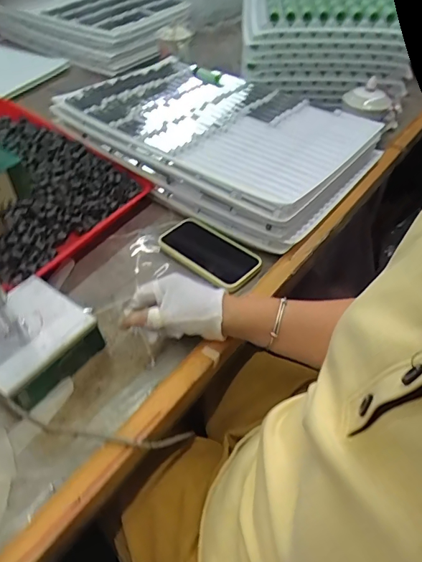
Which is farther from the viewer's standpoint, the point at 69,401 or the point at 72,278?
the point at 72,278

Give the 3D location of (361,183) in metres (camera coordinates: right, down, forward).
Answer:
(0.255, -0.166, 0.723)

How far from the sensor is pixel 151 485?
476 mm

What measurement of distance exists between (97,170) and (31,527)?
52.4cm

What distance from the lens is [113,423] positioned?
1.492 ft

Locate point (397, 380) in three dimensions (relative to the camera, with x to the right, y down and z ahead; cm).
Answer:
(9.0, 4.8, 20.5)

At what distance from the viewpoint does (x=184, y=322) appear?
46.7 cm

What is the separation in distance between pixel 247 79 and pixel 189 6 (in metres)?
0.57

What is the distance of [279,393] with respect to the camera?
0.54m

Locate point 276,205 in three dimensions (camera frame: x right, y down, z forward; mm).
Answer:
(90, -104, 584)

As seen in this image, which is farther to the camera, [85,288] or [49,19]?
[49,19]

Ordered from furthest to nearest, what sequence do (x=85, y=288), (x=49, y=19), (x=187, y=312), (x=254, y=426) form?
(x=49, y=19)
(x=85, y=288)
(x=254, y=426)
(x=187, y=312)

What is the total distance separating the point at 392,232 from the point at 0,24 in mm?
1189

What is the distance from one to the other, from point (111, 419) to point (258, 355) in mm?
221

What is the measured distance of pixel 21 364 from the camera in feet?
1.49

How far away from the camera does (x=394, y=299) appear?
27.4cm

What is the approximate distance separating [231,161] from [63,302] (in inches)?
13.29

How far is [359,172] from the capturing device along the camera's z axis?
73.0 centimetres

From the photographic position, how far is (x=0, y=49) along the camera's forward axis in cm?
120.1

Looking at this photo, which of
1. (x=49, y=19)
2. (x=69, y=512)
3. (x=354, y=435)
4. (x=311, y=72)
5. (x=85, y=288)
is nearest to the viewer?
(x=354, y=435)

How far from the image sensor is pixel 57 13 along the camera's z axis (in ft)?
3.82

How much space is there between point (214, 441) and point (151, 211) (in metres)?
0.38

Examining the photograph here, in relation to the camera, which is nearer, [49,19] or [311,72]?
[311,72]
